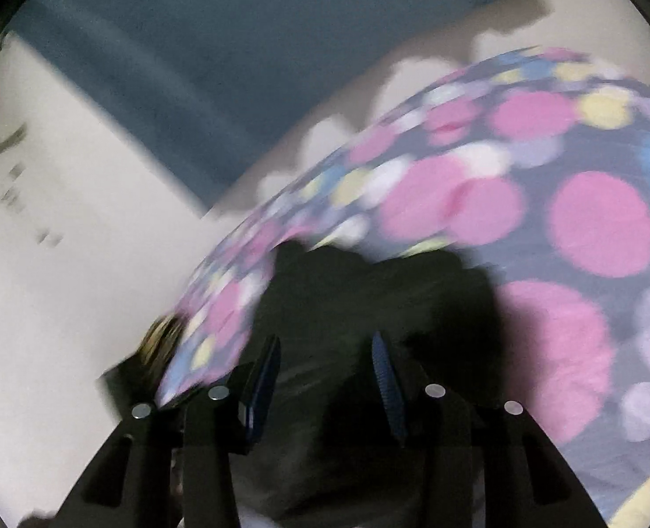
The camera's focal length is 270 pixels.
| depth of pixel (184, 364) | 26.0 inches |
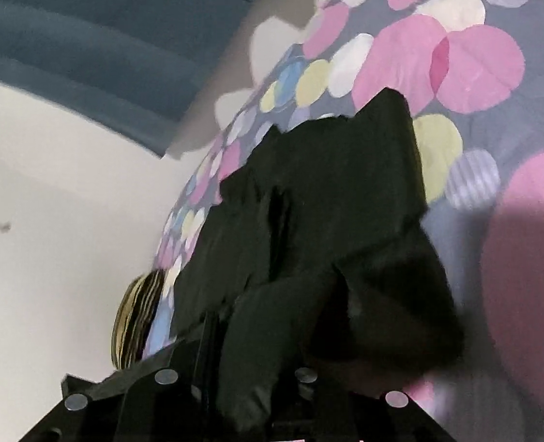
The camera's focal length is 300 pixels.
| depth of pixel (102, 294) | 48.9 inches |
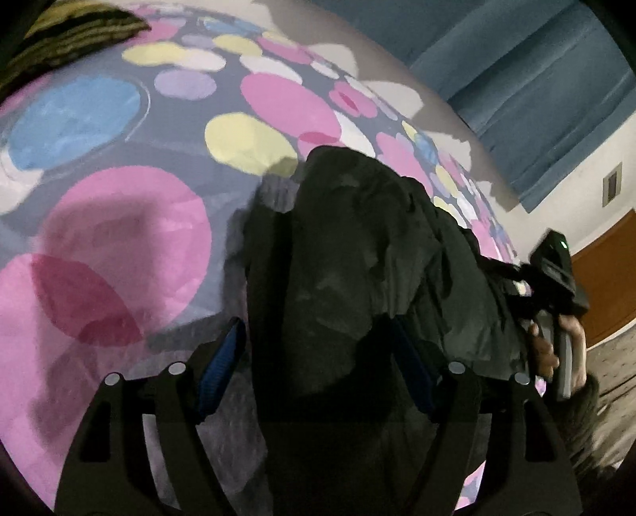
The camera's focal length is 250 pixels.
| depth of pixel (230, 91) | 8.9 inches |
